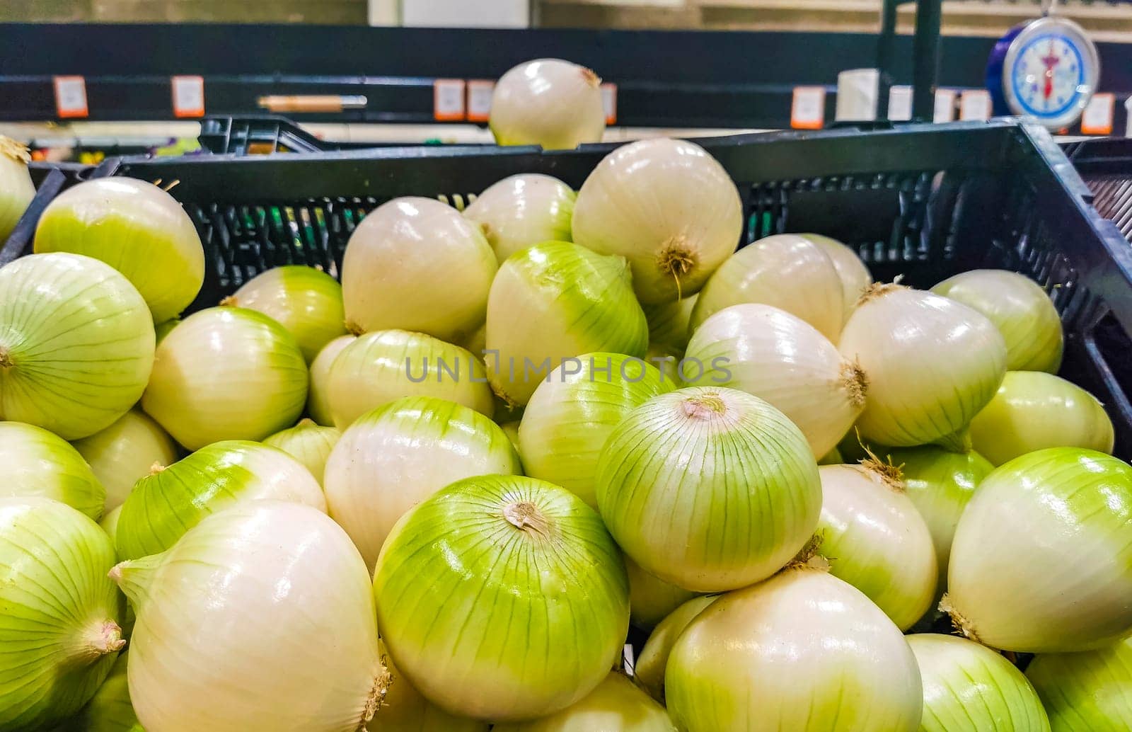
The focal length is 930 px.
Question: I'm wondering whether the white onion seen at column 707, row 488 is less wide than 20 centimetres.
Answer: Yes

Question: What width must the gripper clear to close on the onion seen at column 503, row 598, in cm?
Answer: 9.5 centimetres

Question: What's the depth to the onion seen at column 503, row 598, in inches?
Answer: 13.1 inches

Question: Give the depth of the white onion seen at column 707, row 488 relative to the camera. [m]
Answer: 0.345 metres

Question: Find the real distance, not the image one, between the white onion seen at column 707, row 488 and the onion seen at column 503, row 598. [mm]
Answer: 85 millimetres

